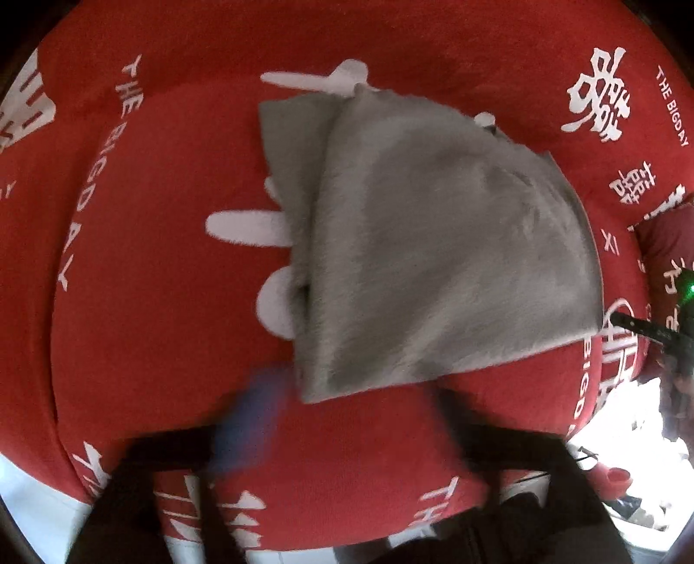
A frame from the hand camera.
[request] Please compare the spot at pixel (211, 175) and the spot at pixel (549, 304) and say which is nearer to the camera.
[reply] the spot at pixel (211, 175)
[request] Distance of the spot at pixel (315, 326) from the lens?
[reply] approx. 166 mm
[request] How much distance separates the camera from the spot at pixel (178, 227)?
[reply] approx. 166 mm
[request] Could you estimate how far the spot at pixel (177, 232) is from the camera?
[reply] approx. 165 mm
[request] please estimate depth for the spot at pixel (198, 151)
[reply] approx. 184 mm
